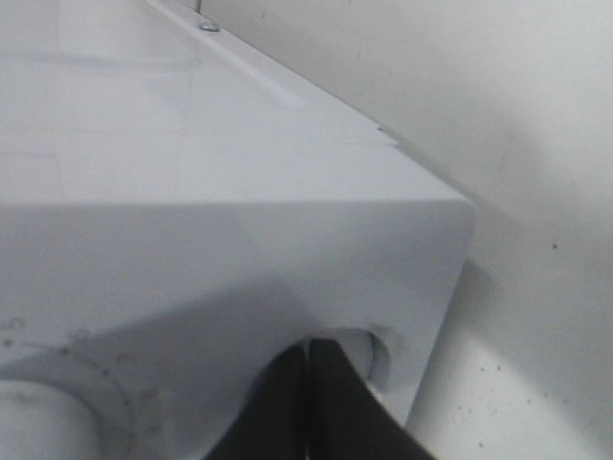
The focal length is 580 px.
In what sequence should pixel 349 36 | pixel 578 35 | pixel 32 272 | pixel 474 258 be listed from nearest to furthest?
pixel 32 272 → pixel 578 35 → pixel 474 258 → pixel 349 36

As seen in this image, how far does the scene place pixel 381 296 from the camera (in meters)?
0.119

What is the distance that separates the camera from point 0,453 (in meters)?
0.078

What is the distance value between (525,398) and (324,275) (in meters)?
0.057

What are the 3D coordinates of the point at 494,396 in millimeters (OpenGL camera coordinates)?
(44, -39, -139)

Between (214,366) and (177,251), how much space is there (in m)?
0.025

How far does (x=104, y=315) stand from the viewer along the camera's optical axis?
3.57 inches

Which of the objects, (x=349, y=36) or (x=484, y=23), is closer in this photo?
(x=484, y=23)

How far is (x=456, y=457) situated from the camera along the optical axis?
148mm

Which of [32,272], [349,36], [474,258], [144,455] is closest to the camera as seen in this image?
[32,272]

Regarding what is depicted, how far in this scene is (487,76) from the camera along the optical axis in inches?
5.85

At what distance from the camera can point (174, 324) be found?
9.8 cm

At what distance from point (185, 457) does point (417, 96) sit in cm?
11.6

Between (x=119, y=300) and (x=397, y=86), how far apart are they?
0.393 feet

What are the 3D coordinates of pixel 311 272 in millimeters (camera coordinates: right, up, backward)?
(1, -8, -108)

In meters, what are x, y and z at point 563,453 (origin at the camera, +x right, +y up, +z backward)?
(0.052, -0.046, -0.122)

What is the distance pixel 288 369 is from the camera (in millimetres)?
101

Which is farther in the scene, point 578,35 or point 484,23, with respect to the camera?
point 484,23

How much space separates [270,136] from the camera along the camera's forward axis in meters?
0.132

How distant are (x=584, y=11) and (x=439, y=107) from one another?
45mm

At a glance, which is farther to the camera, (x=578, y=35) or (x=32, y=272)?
(x=578, y=35)

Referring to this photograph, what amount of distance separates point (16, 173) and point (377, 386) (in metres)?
0.086

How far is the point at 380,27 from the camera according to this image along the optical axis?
0.628 feet
